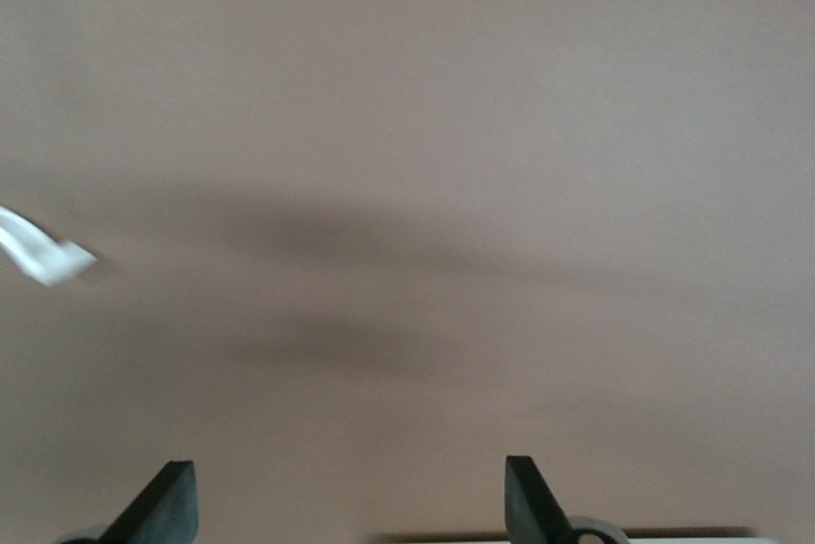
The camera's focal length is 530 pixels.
Question: Work out how far the white C-shaped clip at <50, 261> is from the camera's viewpoint. Tell me briefly.
Answer: About 13.2 in from the camera.

Question: Where's the white C-shaped clip at <50, 261> relative to the claw, left or right? Tell me briefly.
Answer: I'm going with left.

Question: Estimate the vertical offset, in the end effector's frame, from the end-effector axis to the white C-shaped clip at <50, 261>. Tell me briefly.
Answer: 2.1 in up relative to the gripper axis.

